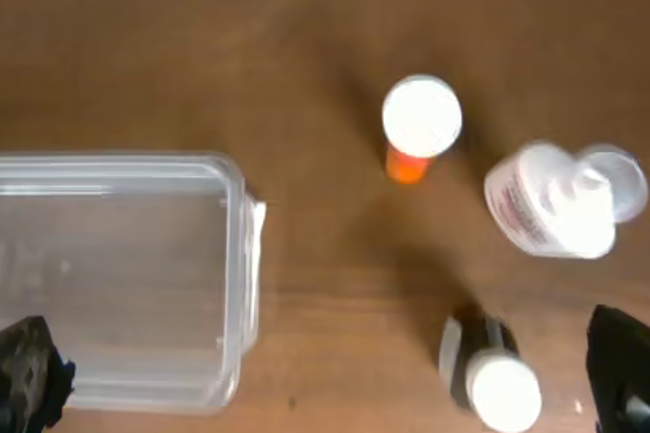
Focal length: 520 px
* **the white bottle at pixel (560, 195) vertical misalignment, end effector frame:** down 41 millimeters
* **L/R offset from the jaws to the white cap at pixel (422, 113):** right 53 millimeters
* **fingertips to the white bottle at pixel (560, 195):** 182 millimeters
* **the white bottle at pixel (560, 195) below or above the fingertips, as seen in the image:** above
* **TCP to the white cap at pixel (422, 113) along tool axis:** 141 millimeters
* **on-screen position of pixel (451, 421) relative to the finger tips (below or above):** below
